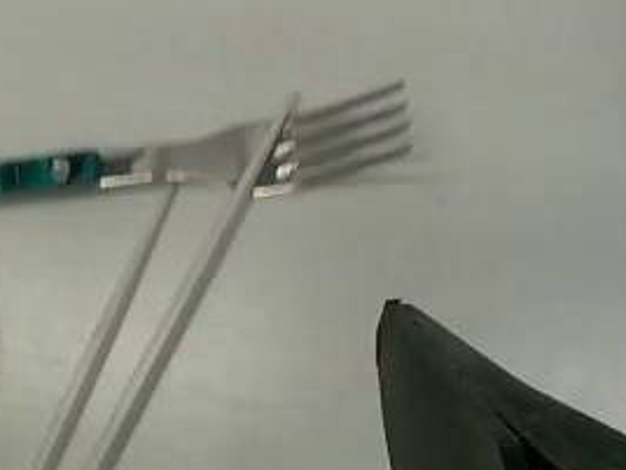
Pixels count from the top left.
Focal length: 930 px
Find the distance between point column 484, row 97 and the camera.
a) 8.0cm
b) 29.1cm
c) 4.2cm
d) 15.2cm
b
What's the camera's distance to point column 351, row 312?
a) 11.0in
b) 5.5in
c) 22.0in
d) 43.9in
a
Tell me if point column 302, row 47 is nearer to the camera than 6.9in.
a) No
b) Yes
a
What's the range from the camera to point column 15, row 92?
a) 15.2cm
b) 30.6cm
b
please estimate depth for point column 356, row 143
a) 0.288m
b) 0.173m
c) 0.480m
a
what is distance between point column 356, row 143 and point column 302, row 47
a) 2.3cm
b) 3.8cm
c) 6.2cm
b
